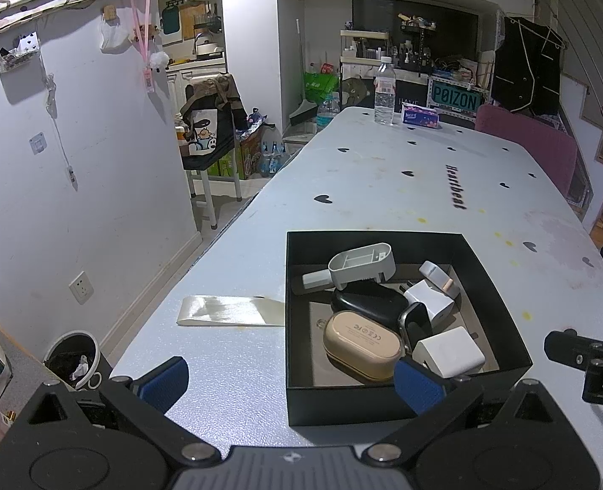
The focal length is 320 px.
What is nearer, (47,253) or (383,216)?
(383,216)

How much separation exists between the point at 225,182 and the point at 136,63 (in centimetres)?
129.0

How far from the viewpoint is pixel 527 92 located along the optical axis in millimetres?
1384

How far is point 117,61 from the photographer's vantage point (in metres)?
0.855

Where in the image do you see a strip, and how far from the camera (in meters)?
(231, 311), 0.315 meters

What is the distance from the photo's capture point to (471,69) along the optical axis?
1750mm

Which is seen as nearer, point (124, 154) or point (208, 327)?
point (208, 327)

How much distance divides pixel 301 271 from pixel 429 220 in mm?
254

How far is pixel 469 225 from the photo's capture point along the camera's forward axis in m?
0.468

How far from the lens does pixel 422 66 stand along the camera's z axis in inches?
67.65

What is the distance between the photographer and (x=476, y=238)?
1.446 feet

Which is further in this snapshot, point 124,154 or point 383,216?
point 124,154

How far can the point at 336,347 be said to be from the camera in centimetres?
25.0

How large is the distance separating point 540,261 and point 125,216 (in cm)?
127.9

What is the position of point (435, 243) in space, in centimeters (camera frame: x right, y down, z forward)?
(14.8, -0.5, 32.8)

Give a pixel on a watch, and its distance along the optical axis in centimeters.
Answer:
[417,322], 27.0 centimeters

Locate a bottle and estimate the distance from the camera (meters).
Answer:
(384, 91), 0.863 meters

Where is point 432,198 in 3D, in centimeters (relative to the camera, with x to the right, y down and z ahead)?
(23.8, -9.0, 53.5)

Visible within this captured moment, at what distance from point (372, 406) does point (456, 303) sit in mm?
183

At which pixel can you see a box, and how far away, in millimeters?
(377,405), 202 millimeters

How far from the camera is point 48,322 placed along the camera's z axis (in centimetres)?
78.6
